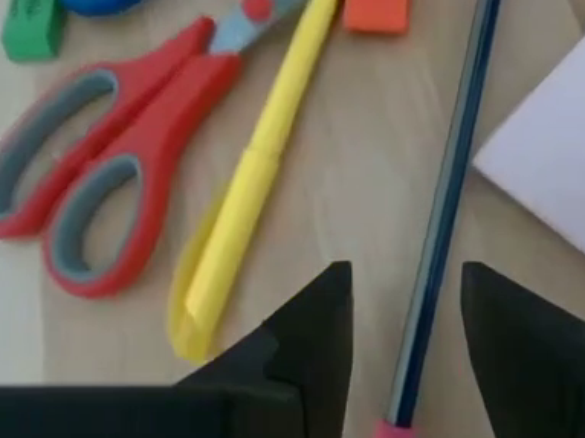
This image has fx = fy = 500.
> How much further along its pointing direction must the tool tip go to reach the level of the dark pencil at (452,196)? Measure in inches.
1.4in
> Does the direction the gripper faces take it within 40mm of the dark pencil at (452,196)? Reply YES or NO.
YES
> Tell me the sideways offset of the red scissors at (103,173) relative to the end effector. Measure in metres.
left 0.094m
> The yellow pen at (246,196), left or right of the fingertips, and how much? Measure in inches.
left 1.8in
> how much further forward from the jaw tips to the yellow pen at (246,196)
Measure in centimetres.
4.1cm
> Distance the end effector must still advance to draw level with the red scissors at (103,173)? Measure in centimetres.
5.5cm
